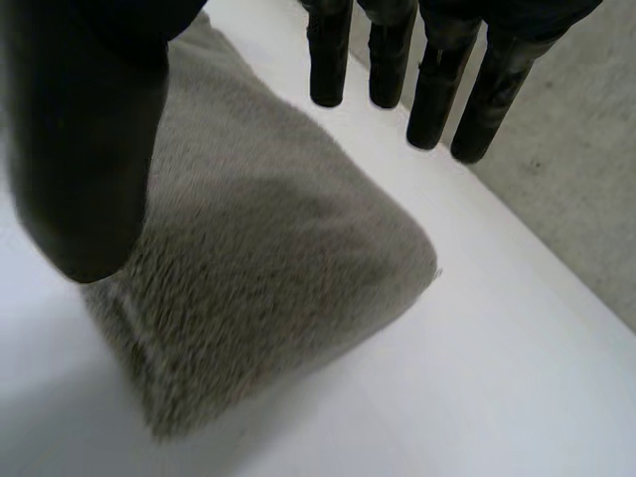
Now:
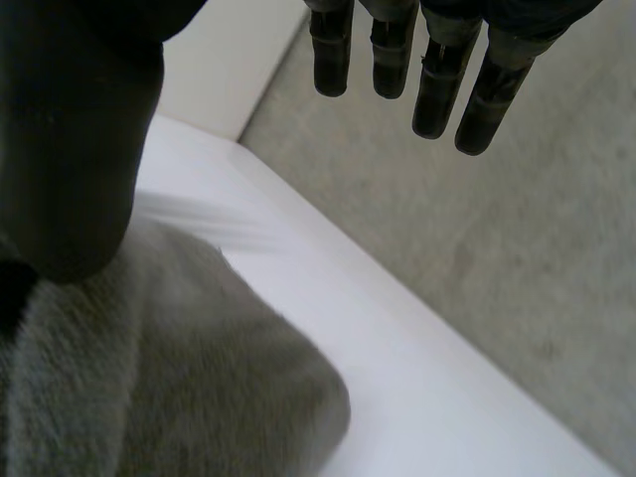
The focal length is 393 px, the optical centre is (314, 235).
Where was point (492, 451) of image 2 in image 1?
[460, 229]
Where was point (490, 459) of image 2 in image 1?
[456, 232]
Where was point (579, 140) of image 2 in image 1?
out of view
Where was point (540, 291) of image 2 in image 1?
[538, 108]
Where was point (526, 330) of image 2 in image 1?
[517, 147]
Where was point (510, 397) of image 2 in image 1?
[490, 204]
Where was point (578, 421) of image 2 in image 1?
[548, 228]
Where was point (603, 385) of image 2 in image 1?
[578, 195]
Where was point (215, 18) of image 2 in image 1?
out of view
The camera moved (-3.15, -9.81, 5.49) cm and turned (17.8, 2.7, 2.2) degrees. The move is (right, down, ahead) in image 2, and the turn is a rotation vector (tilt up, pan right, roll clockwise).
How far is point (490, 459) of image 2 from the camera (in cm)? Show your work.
Same point in image 1: (456, 232)
Lens distortion: small
With the camera's turn undone = (456, 232) rotated by (-17.8, -2.7, -2.2) degrees = (443, 351)
Shift in y = 351 − 459 = -108 px
Pixels from centre = 351 − 235 = 116 px
Depth = (focal length × move down − pixels from centre × move ahead) / shift = (393 × (-9.81) − 116 × 5.49) / (-108) = (-3855.33 − 636.84) / (-108) = -4492.17 / (-108) = 41.6 cm
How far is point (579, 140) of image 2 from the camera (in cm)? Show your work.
Same point in image 1: out of view, so can't triangulate
Depth by eye ≈ 57.2 cm
